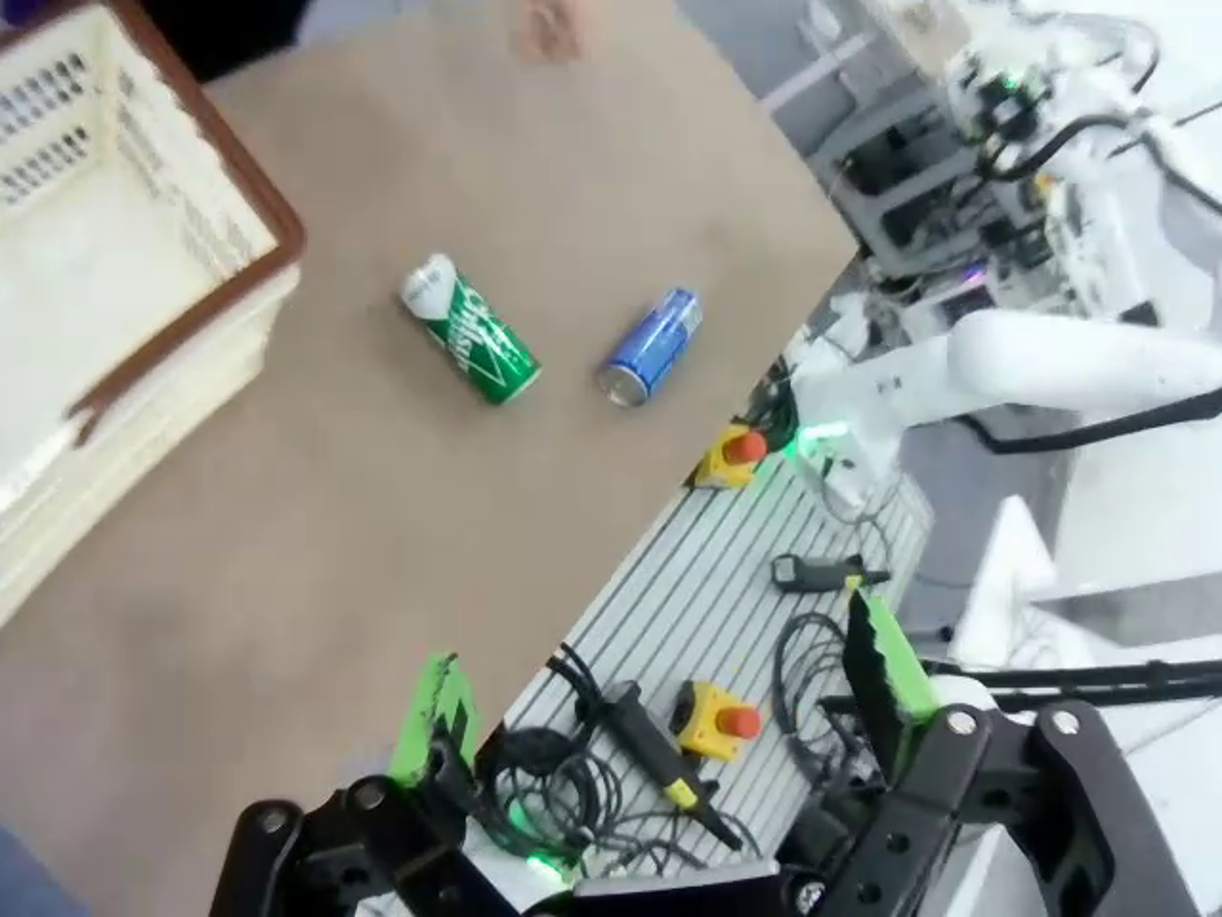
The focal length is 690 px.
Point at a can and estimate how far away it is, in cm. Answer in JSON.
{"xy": [489, 354], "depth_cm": 54.8}
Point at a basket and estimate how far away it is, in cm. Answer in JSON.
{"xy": [149, 247], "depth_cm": 43.7}
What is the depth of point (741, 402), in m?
0.766
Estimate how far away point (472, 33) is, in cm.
66.0
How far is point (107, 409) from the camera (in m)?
0.255
